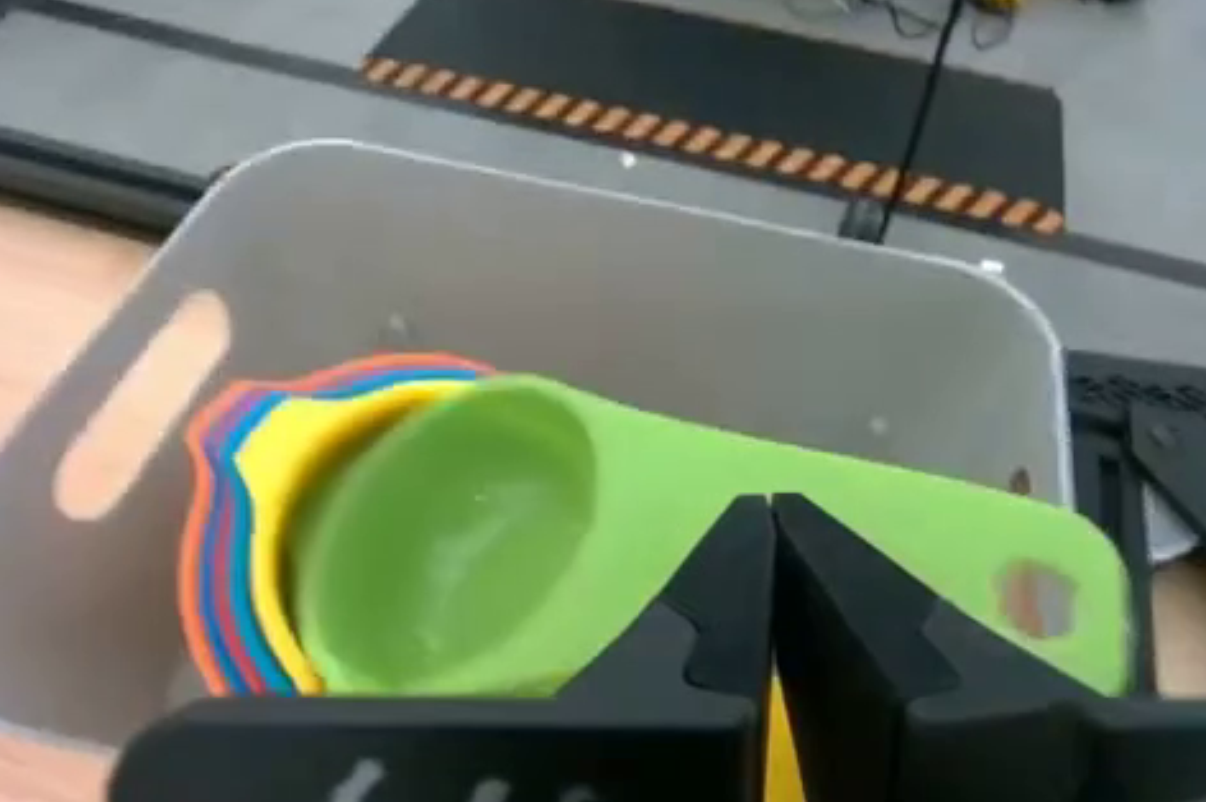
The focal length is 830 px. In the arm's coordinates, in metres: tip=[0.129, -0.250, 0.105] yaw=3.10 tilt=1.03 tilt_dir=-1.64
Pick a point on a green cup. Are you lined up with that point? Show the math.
Green cup: pixel (456, 535)
Going straight down, the gripper lands at: (701, 749)
Error right in the image ≈ -0.050 m
Error up in the image ≈ 0.019 m
Image right, in the arm's axes = (cos(yaw), sin(yaw)) = (cos(3.10), sin(3.10)) = (-0.999, 0.042)
Image up, in the arm's axes = (-sin(yaw), cos(yaw)) = (-0.042, -0.999)
Move = error right * image right + error up * image up = -0.050 * (-0.999, 0.042) + 0.019 * (-0.042, -0.999) = (0.049, -0.021) m
New position = tip + move = (0.129, -0.250) + (0.049, -0.021) = (0.178, -0.271) m
Length of the move = sqrt(0.049^2 + (-0.021)^2) = 0.053 m
Lined up (within 0.02 m)? 0.053 >= 0.02, so no
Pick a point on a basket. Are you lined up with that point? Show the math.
Basket: pixel (632, 256)
Going straight down, the gripper lands at: (701, 749)
Error right in the image ≈ -0.021 m
Error up in the image ≈ 0.097 m
Image right, in the arm's axes = (cos(yaw), sin(yaw)) = (cos(3.10), sin(3.10)) = (-0.999, 0.042)
Image up, in the arm's axes = (-sin(yaw), cos(yaw)) = (-0.042, -0.999)
Move = error right * image right + error up * image up = -0.021 * (-0.999, 0.042) + 0.097 * (-0.042, -0.999) = (0.017, -0.098) m
New position = tip + move = (0.129, -0.250) + (0.017, -0.098) = (0.146, -0.348) m
Length of the move = sqrt(0.017^2 + (-0.098)^2) = 0.099 m
Lined up (within 0.02 m)? 0.099 >= 0.02, so no
